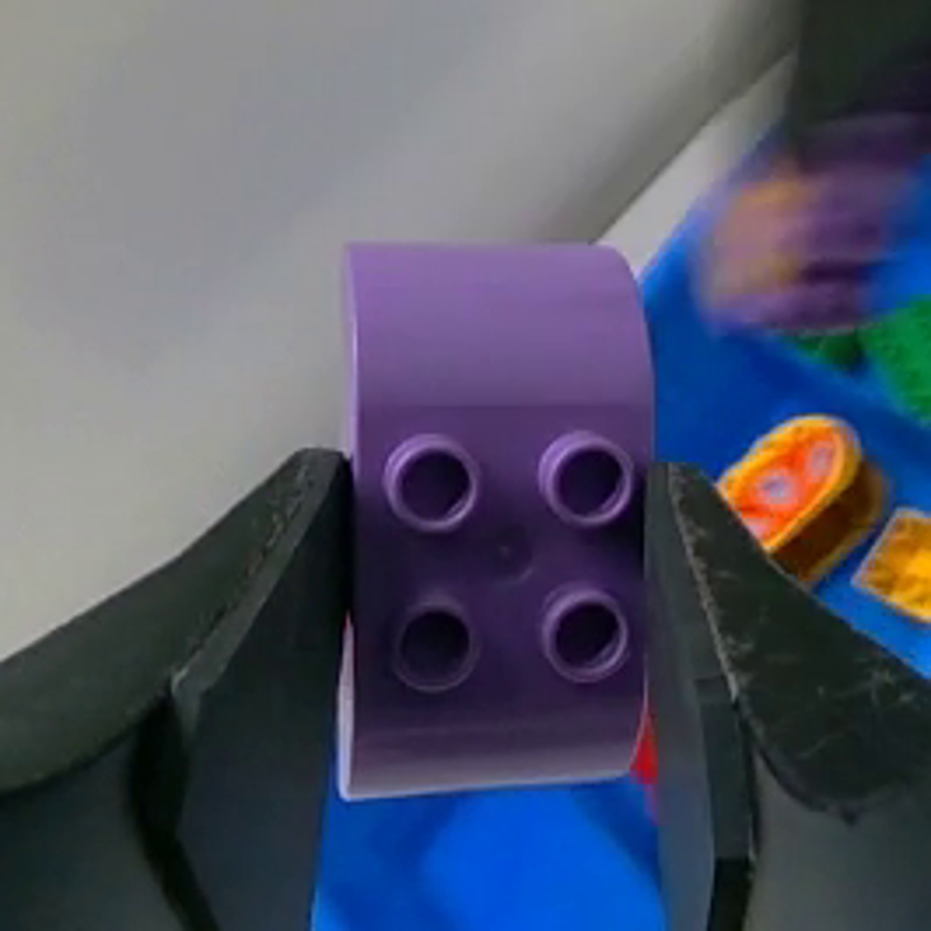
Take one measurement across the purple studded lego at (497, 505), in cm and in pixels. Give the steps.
Physical span ≈ 5.8 cm
Edge pixels: (493, 784), (501, 245)
Apparent span = √((501 − 493)² + (784 − 245)²) = 539 px
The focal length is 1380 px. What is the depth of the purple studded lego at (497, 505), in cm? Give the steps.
Distance from the camera = focal length × physical span ÷ apparent span = 1380 × 5.8 ÷ 539 = 14.8 cm
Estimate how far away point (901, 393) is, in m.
0.503
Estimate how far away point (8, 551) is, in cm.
64.6
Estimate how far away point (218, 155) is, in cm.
60.3
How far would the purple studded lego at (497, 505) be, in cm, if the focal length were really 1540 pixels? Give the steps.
Distance from the camera = focal length × physical span ÷ apparent span = 1540 × 5.8 ÷ 539 = 16.6 cm
